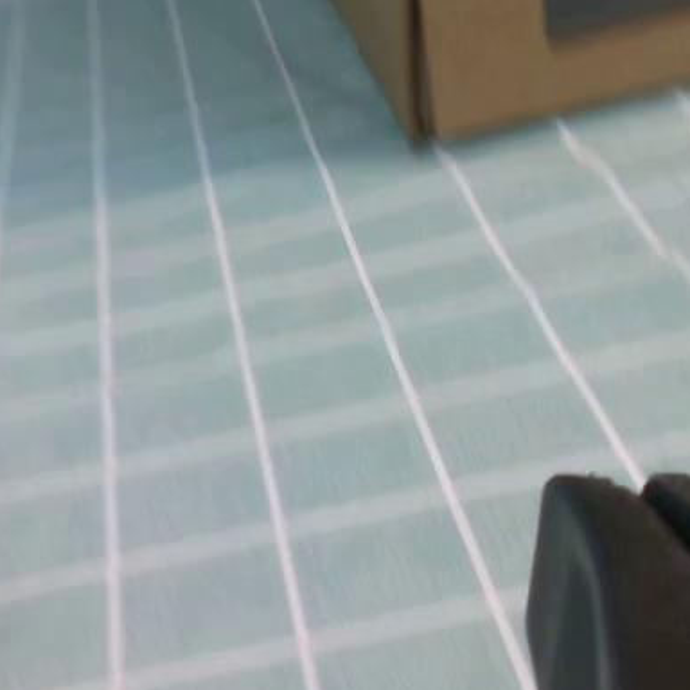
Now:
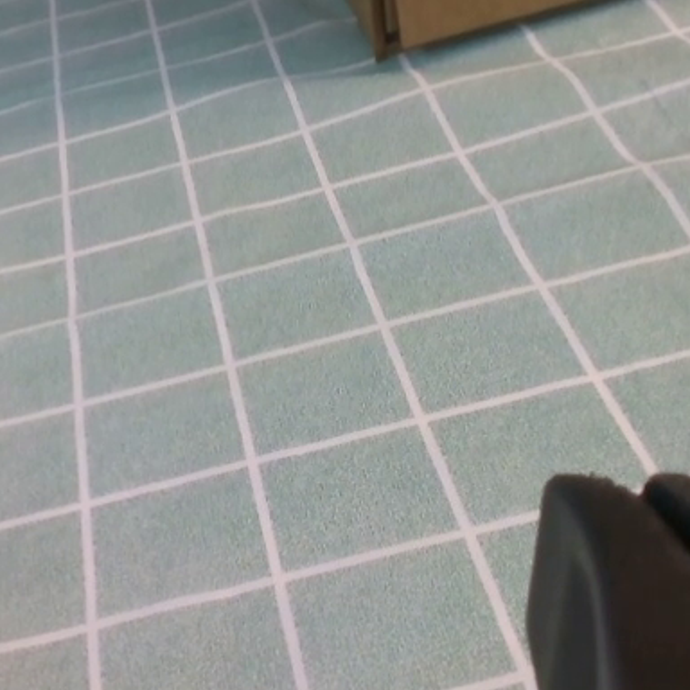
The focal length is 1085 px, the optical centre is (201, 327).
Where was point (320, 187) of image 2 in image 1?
[353, 265]
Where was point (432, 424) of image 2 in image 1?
[462, 499]
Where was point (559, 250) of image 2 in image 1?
[590, 335]
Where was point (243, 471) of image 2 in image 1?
[271, 536]
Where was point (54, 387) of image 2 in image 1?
[86, 452]
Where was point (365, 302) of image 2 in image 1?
[395, 377]
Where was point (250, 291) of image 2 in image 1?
[282, 364]
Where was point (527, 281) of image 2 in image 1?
[557, 362]
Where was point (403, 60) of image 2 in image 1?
[437, 149]
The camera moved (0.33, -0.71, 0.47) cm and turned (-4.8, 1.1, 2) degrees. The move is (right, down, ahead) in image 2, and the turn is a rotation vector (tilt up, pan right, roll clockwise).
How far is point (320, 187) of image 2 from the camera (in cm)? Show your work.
Same point in image 1: (353, 265)
Lens distortion: small
Corrected for the turn = (353, 265) rotated by (4.8, -1.1, -2) degrees = (329, 168)
Shift in y = 168 - 187 = -19 px
Pixels from centre = 168 - 327 = -159 px
Depth = (focal length · move down - pixels from centre · move ahead) / shift = (1085 · (-0.71) - (-159) · 0.47) / (-19) = (-770.35 - (-74.73)) / (-19) = -695.62 / (-19) = 36.6 cm
